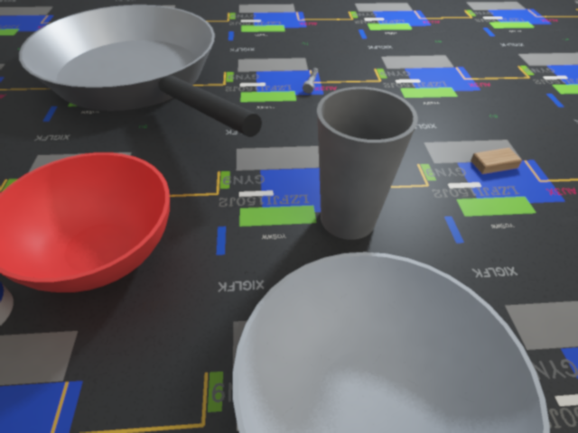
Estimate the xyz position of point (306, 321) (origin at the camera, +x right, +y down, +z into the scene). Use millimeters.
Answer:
(12, 75, 292)

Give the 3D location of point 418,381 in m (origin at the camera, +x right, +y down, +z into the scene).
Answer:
(0.087, 0.111, 0.276)

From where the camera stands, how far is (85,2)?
73.8 cm

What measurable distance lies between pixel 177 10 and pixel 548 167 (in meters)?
0.534

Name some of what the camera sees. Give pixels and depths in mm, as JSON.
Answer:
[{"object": "pan", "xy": [130, 59], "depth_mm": 584}, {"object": "cup", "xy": [359, 161], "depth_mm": 291}]

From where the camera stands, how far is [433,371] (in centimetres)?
28.0

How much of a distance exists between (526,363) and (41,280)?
30.5 cm

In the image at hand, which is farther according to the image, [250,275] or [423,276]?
[250,275]

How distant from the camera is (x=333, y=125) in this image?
336 millimetres

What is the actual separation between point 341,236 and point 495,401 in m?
0.168

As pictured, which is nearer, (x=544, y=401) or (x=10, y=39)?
(x=544, y=401)

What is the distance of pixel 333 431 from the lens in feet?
0.833

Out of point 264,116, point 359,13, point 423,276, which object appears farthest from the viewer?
point 359,13

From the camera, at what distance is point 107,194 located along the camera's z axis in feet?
1.230

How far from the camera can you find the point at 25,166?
42.7 centimetres

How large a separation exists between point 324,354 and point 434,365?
75 mm

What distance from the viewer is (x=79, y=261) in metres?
0.340

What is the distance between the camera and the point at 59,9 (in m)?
0.713
